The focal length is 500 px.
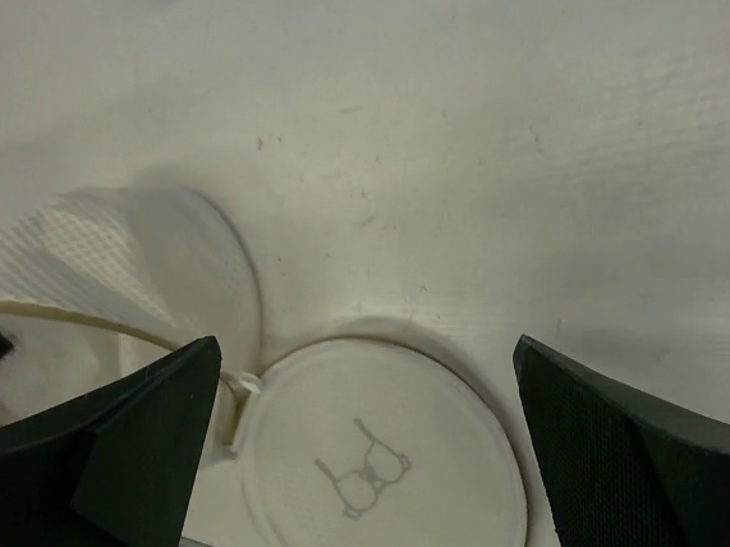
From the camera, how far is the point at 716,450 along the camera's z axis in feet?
0.203

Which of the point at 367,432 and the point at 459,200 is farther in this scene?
the point at 367,432

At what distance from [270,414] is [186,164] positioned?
0.551 ft

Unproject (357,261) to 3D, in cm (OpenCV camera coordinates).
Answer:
(-0.4, -0.6, 26.5)

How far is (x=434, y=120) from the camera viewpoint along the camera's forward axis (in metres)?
0.234

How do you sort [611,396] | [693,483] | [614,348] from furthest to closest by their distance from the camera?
[614,348] → [611,396] → [693,483]

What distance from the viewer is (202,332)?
0.889 feet

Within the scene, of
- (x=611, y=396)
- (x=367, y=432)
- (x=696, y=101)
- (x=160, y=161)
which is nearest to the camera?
(x=611, y=396)

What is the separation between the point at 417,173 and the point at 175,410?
16.5 centimetres

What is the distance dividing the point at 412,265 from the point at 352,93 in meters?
0.092

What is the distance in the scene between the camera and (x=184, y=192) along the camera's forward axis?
0.322 m

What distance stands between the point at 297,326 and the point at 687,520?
240 mm

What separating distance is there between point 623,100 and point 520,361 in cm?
12.0

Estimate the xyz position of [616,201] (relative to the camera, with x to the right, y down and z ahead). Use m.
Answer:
(0.100, -0.029, 0.198)

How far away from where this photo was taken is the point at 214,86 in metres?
0.303

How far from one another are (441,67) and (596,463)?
0.616 feet

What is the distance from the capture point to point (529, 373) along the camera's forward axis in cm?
13.2

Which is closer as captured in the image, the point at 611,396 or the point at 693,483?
the point at 693,483

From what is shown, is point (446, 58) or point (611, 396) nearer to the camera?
point (611, 396)

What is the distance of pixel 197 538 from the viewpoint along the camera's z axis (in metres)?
0.366

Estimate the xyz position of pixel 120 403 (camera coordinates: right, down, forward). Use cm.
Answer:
(-4.4, 2.3, 9.0)

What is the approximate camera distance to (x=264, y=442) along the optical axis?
31.9cm

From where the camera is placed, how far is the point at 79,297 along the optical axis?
9.71 inches
